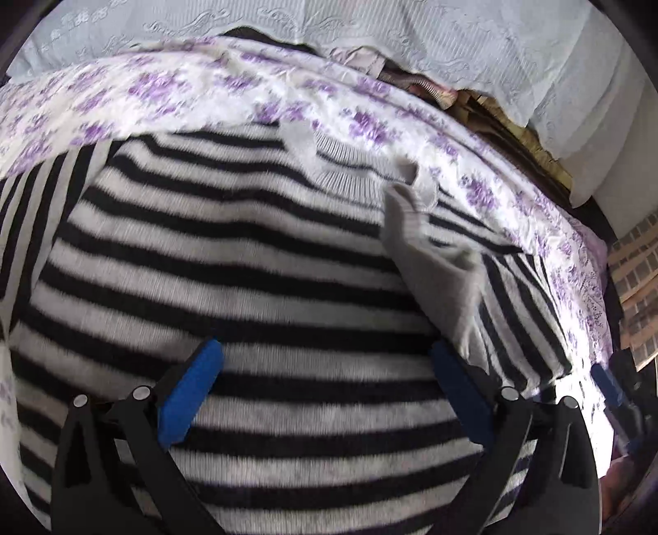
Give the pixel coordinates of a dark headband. I can't answer that: there isn't a dark headband in the photo.
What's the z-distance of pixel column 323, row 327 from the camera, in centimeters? Around 12.6 centimetres
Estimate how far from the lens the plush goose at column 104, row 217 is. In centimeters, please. I can't find the plush goose in this picture.
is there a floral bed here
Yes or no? Yes
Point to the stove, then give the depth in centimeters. I'd need a view that shows the stove, and this one doesn't.
